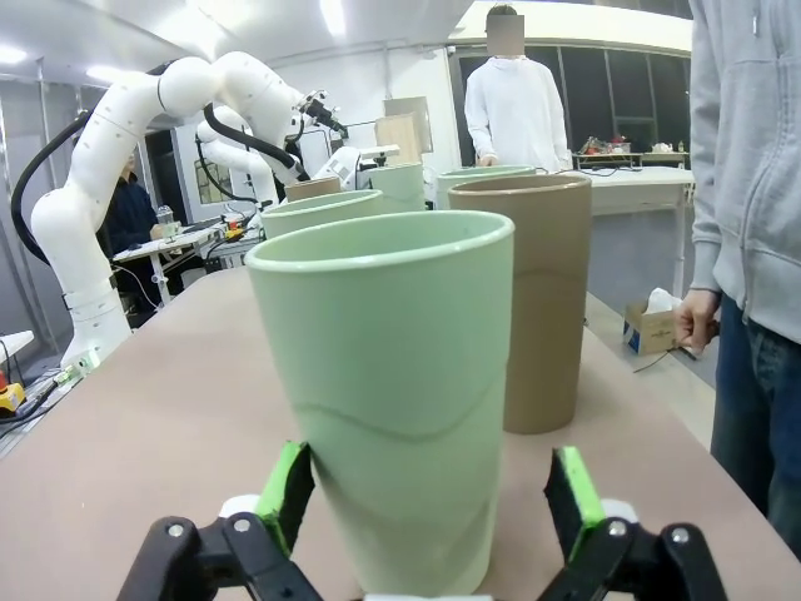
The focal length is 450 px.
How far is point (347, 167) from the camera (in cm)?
88.9
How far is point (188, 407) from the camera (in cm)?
38.8
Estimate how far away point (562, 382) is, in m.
0.273
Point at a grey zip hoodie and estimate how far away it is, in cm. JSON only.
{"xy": [727, 122], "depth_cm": 37.6}
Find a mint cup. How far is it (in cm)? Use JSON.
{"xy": [384, 309], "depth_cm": 9.4}
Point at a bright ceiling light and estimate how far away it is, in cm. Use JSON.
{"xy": [338, 30], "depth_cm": 460.0}
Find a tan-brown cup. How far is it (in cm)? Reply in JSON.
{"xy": [548, 207], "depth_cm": 21.9}
